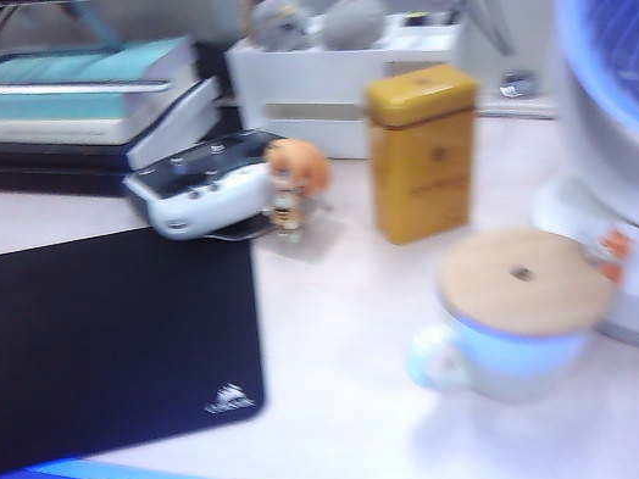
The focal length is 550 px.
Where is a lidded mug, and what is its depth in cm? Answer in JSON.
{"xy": [516, 316], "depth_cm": 31.3}
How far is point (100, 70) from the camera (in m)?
0.66
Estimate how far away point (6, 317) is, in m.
0.48
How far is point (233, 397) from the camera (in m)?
0.39
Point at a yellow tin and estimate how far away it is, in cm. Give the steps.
Position in the image: (423, 150)
Edge pixels: (418, 70), (432, 234)
Size in the image = √((432 - 418)² + (234 - 70)²) = 165 px
Physical size ≈ 14.1 cm
Distance = focal length · physical size / size in the image = 550 · 14.1 / 165 = 47.0 cm
